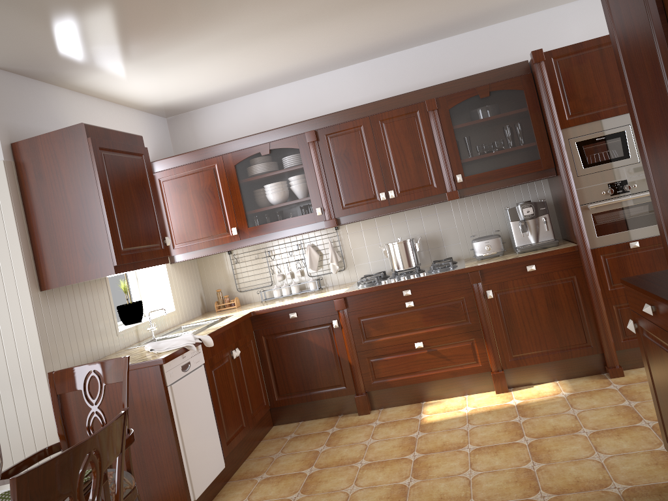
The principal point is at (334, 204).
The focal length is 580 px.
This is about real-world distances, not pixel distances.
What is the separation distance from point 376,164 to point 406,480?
199 centimetres

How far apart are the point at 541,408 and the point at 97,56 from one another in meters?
3.14

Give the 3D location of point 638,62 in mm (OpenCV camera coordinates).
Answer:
(1062, -495, 2007)

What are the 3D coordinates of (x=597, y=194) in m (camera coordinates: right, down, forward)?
(1.62, -0.06, 3.55)

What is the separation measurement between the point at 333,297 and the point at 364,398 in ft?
2.25

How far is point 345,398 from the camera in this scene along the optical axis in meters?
3.89

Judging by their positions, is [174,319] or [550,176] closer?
[550,176]

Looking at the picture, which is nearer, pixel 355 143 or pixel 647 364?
pixel 647 364

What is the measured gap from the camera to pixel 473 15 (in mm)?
3923

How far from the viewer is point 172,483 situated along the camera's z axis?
2.77 m

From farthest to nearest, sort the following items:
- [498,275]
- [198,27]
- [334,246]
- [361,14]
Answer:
1. [334,246]
2. [498,275]
3. [361,14]
4. [198,27]

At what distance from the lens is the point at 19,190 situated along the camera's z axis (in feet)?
9.74

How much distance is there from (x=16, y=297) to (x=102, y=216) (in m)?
0.58

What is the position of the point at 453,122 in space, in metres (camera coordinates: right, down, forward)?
(0.79, -0.54, 3.84)

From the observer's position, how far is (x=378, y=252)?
4.41 meters

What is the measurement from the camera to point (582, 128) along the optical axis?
357 centimetres

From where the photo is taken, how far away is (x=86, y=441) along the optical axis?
1106 millimetres

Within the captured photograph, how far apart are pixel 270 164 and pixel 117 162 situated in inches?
49.4

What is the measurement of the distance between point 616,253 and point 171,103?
326 centimetres

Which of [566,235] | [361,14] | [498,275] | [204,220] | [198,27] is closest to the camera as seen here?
[198,27]

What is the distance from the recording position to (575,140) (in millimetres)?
3576

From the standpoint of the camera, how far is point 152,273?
13.9ft
